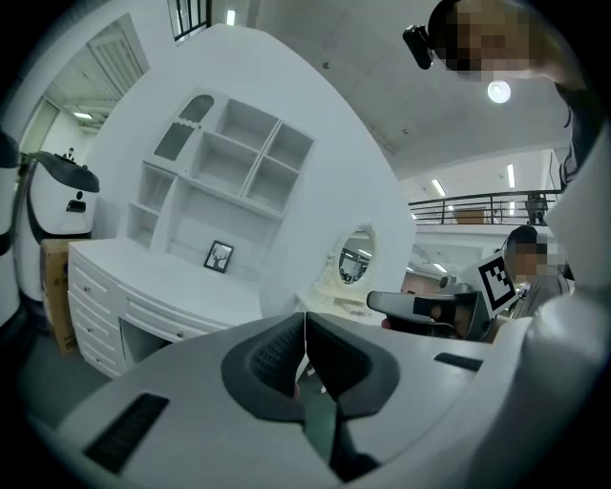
[INFO] pixel (336, 207) z-depth (meters): 1.36
[INFO] z offset pixel (344, 277) from pixel (219, 132) (meters): 0.59
[INFO] spatial distance pixel (336, 207) to pixel (274, 272) (meters): 0.83
[INFO] pixel (234, 190) depth (meters): 1.00
[INFO] distance camera to pixel (396, 130) (meters): 3.73
[INFO] dist pixel (234, 190) to pixel (396, 130) (meters): 5.73
[INFO] pixel (274, 272) depth (meters): 1.16
